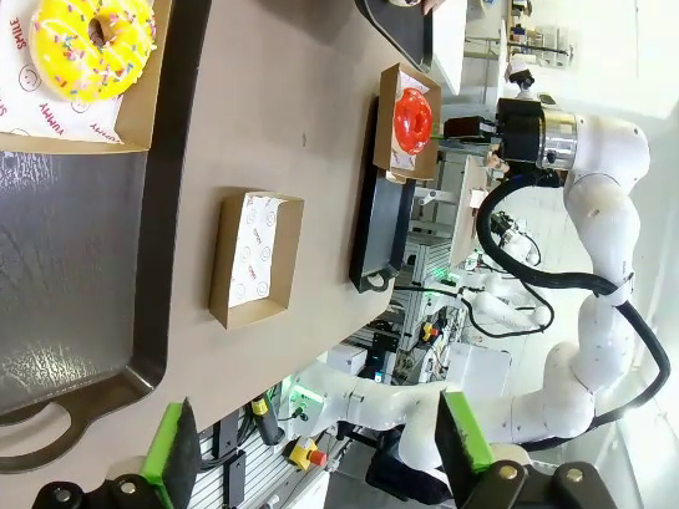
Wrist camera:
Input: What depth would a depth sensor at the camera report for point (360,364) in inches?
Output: 100.3 inches
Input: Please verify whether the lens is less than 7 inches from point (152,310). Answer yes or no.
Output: No
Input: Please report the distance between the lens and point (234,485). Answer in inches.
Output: 34.0 inches
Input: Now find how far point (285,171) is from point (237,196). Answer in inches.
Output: 4.5 inches
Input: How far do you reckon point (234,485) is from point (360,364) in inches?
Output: 67.9 inches
